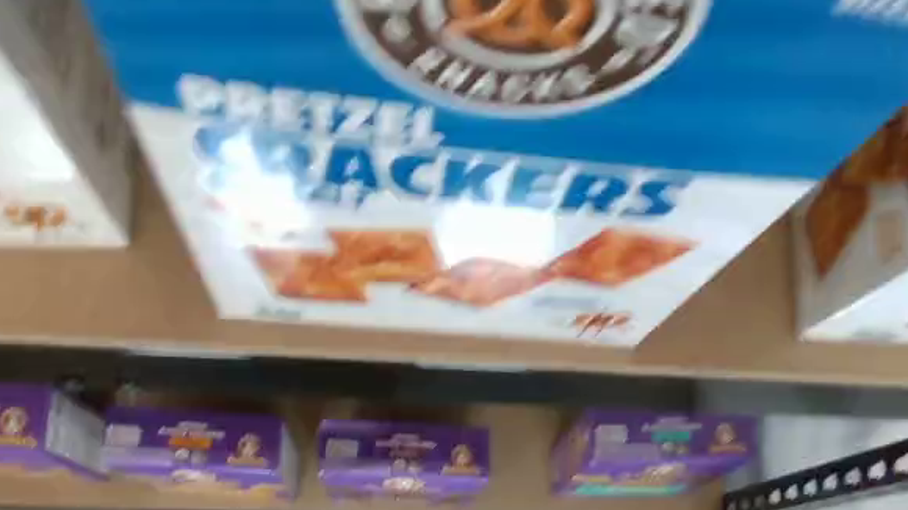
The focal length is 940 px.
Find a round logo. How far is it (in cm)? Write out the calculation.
Pixel: (522, 50)
Edges: (362, 50), (683, 50)
Size in pixels = 683 - 362 = 321 px
Real size ≈ 5.4 cm
Depth = focal length × real size / size in pixels = 940 × 5.4 / 321 = 15.8 cm
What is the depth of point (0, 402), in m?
0.754
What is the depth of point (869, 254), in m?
0.284
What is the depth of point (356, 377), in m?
0.348
